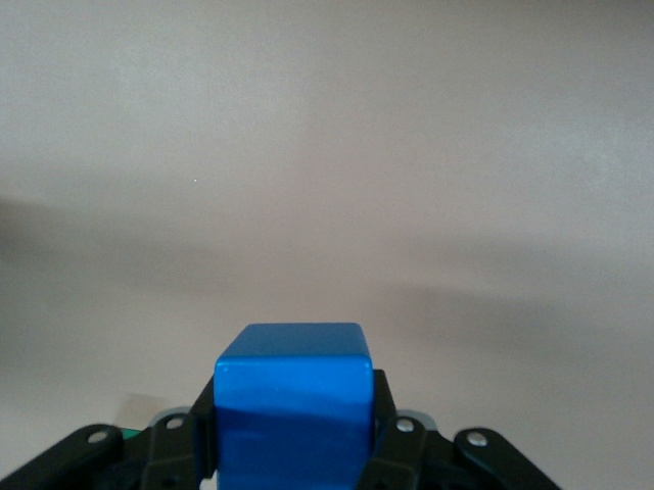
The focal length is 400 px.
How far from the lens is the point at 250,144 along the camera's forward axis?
40.5 cm

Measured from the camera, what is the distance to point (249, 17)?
1.240 ft

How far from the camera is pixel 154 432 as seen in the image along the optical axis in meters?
0.112

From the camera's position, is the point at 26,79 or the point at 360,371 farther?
the point at 26,79

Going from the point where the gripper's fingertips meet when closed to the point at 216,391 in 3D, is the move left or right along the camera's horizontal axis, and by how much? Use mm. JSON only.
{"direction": "left", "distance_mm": 25}

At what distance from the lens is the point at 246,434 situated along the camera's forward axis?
0.399 ft

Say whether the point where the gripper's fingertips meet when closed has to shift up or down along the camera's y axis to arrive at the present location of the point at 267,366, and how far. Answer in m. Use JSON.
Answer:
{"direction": "up", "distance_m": 0.022}

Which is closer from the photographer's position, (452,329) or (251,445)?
(251,445)

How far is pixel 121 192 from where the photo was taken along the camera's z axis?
1.400 ft

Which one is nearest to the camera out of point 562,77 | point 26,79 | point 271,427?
point 271,427

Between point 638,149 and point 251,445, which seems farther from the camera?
point 638,149

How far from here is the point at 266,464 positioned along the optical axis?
122 millimetres

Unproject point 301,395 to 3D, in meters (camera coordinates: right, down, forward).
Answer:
(-0.009, 0.046, 0.122)

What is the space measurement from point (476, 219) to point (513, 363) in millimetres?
170

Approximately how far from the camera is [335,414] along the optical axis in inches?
4.79

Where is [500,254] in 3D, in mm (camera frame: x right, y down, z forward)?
(178, 8, 412)

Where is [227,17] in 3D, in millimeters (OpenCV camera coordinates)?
(-99, -222, 379)

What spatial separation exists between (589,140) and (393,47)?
210 mm

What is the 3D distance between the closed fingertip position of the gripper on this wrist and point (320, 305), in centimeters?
27.5

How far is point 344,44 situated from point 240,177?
6.54 inches

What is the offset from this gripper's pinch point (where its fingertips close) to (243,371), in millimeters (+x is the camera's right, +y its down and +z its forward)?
(-16, -21, -41)

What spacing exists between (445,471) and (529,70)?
1.261ft

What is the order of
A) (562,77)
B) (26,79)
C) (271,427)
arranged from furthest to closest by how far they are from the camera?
(26,79)
(562,77)
(271,427)

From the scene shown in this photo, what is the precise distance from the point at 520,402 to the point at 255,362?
42.9 cm

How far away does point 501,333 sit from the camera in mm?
431

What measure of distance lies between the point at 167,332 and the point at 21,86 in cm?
30.2

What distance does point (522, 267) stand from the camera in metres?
0.413
